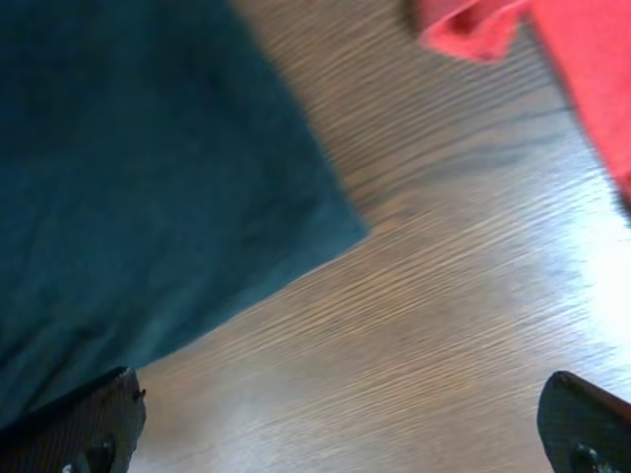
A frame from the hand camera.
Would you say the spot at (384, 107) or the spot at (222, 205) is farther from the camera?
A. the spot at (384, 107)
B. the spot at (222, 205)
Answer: B. the spot at (222, 205)
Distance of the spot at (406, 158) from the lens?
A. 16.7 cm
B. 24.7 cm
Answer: A. 16.7 cm
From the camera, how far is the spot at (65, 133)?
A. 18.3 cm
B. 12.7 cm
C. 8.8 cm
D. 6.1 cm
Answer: A. 18.3 cm
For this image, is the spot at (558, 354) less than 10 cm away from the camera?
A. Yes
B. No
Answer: B. No
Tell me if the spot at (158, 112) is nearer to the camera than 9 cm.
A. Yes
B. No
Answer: B. No
